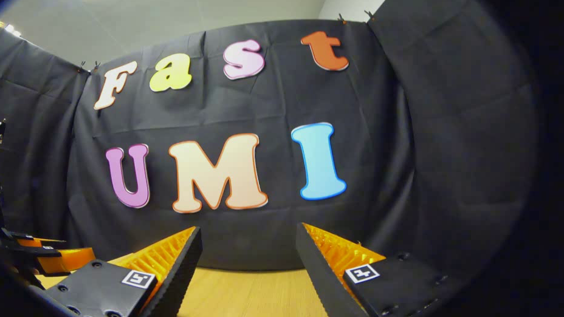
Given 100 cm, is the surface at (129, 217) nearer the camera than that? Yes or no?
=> Yes
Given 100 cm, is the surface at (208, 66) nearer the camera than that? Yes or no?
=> Yes
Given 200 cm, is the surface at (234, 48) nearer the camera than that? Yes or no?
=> Yes
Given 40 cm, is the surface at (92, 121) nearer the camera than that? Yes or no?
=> No
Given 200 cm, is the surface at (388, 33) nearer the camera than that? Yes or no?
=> Yes
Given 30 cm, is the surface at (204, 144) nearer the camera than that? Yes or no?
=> No
